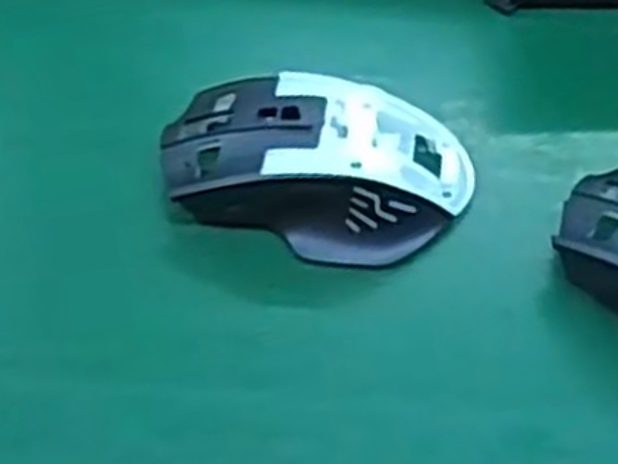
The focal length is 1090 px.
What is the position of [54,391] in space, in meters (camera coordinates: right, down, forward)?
(-0.085, 0.053, 0.376)

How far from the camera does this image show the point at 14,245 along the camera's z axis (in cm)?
40.8

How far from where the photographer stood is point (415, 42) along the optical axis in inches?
18.36

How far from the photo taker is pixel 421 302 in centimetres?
38.9

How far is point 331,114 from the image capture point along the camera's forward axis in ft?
1.314

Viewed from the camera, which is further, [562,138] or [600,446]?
[562,138]

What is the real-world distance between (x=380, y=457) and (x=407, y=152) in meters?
0.115

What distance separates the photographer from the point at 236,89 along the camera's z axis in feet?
1.394

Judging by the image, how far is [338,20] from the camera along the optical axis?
473 millimetres

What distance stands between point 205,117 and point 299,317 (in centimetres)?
8.9

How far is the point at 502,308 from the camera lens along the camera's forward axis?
1.270 ft

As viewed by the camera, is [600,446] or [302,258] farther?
[302,258]

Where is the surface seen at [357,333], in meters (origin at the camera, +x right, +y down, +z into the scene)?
(0.017, 0.035, 0.382)

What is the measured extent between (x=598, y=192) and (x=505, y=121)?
0.056 meters

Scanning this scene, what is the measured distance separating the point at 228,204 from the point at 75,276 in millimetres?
60

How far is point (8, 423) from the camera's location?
370 mm

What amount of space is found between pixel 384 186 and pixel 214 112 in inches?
3.03

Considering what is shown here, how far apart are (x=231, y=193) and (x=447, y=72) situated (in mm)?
118

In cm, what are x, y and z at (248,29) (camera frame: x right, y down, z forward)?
(-2.6, -8.6, 46.5)

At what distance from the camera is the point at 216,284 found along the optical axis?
395 mm
